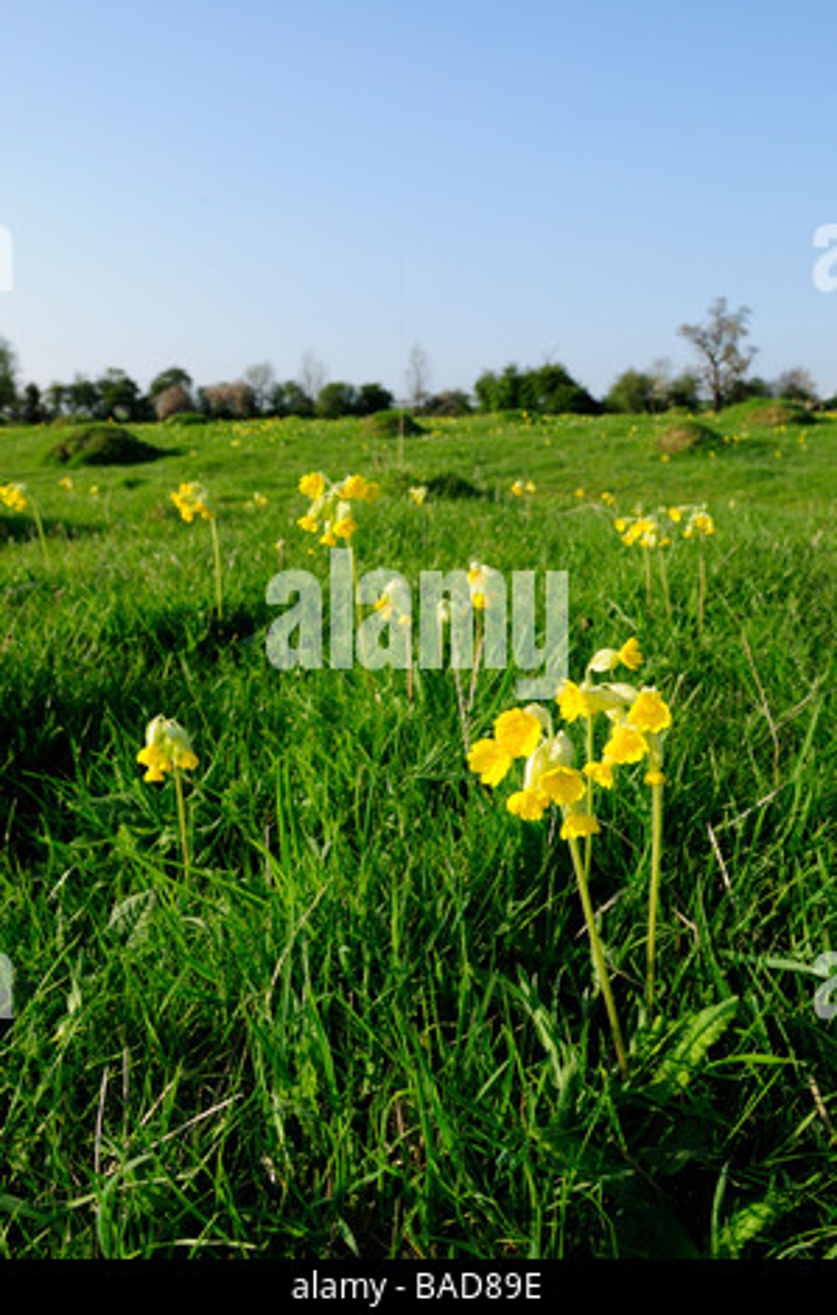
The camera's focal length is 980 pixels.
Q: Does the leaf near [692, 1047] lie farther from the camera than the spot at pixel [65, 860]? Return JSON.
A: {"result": false}
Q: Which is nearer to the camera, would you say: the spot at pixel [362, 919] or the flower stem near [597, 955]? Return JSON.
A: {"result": "flower stem near [597, 955]"}
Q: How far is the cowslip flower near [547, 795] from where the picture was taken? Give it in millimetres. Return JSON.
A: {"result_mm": 410}
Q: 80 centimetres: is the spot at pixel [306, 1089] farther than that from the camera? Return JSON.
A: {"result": false}
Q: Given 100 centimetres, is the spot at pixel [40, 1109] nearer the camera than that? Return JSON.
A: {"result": true}
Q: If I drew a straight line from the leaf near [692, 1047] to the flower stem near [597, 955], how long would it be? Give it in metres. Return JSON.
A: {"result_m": 0.07}
